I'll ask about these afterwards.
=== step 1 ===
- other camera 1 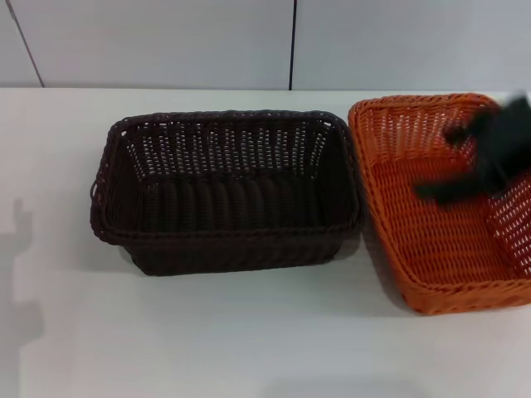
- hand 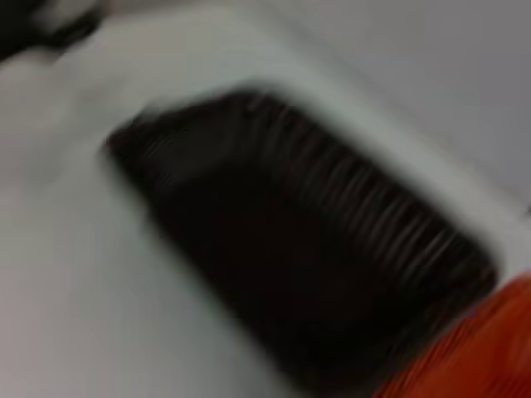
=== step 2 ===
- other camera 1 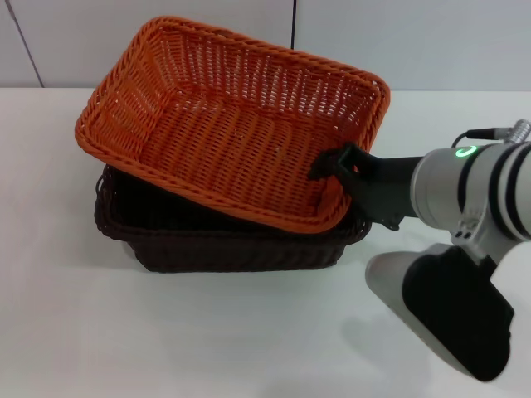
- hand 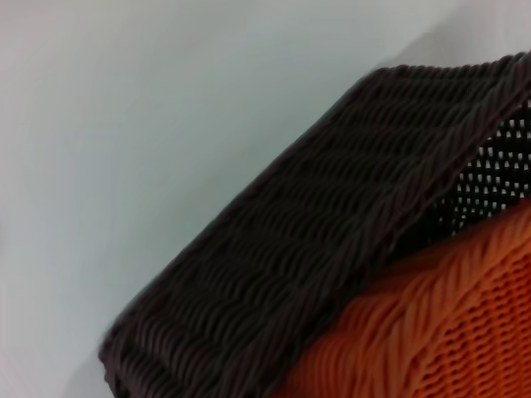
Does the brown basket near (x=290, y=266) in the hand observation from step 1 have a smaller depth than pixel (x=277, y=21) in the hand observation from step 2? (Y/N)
N
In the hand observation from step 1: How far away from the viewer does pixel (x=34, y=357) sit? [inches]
15 in
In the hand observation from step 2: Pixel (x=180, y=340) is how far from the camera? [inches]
9 in
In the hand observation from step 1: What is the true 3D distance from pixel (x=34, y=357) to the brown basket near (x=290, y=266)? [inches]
9 in
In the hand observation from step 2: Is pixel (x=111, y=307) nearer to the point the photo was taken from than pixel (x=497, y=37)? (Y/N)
Y
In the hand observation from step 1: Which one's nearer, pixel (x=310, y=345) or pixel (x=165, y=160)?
pixel (x=310, y=345)
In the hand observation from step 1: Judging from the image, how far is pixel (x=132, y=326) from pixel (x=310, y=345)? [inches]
6 in
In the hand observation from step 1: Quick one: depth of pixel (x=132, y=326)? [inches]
16 in
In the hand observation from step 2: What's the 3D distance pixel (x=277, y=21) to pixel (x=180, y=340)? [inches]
6 in
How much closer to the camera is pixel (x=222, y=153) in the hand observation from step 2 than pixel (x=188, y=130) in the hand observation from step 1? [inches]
10 in
